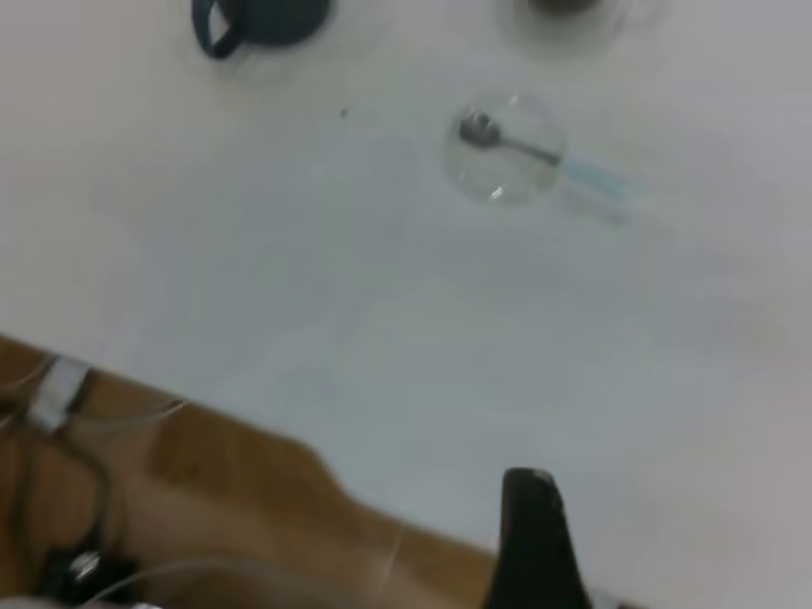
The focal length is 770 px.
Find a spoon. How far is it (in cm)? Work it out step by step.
Position in the image: (480, 132)
Endpoints: (461, 121), (623, 197)
Apparent size = √((623 − 461)² + (197 − 121)²) = 179 px
True size ≈ 13.1 cm
Depth = focal length × true size / apparent size = 770 × 13.1 / 179 = 56.4 cm
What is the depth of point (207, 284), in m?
0.55
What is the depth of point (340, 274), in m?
0.55
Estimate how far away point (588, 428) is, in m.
0.50
